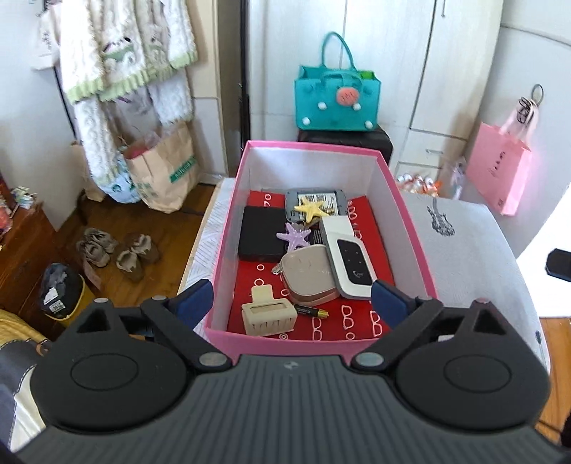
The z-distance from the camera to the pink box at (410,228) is 286 mm.
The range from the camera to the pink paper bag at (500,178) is 764 mm.
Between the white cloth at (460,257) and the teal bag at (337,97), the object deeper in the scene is the teal bag.
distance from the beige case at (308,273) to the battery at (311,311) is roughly 47 mm
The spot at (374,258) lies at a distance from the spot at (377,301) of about 227 mm.
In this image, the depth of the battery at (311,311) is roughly 294 mm.
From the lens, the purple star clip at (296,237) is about 361 mm away.
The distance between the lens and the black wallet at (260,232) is 371 mm.
